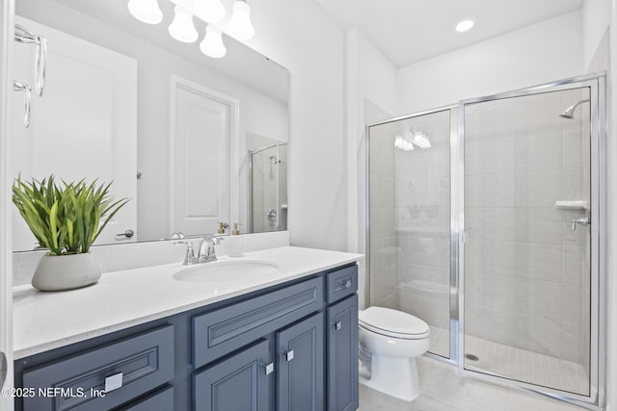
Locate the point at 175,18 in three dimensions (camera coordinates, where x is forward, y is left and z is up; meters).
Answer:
(1.32, 0.62, 0.87)

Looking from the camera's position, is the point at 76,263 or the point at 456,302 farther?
the point at 456,302

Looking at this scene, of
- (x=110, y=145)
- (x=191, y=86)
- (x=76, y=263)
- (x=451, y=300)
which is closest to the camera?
(x=76, y=263)

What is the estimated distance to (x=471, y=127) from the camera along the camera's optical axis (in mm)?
2031

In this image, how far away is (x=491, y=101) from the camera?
1.93 meters

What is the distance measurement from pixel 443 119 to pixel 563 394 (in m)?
1.89

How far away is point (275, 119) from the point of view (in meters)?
1.82

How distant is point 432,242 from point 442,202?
1.07 ft

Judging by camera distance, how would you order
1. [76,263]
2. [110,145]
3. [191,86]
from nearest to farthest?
[76,263], [110,145], [191,86]

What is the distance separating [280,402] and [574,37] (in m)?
3.11

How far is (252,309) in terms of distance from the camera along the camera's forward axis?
0.94m

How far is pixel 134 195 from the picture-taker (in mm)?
1192

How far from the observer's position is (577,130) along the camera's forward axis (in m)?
1.77

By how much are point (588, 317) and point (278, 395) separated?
1.85 m

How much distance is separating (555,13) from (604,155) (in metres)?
1.37

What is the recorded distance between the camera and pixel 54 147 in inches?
39.1

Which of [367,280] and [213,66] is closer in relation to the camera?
[213,66]

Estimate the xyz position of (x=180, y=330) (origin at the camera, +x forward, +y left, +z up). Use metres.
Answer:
(0.77, 0.35, -0.34)

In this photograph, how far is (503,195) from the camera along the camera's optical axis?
2.08 m

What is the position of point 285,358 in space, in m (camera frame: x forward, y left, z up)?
(1.06, 0.08, -0.57)

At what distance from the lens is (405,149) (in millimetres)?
2402

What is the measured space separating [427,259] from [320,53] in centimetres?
182

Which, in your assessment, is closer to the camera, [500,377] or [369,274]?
[500,377]
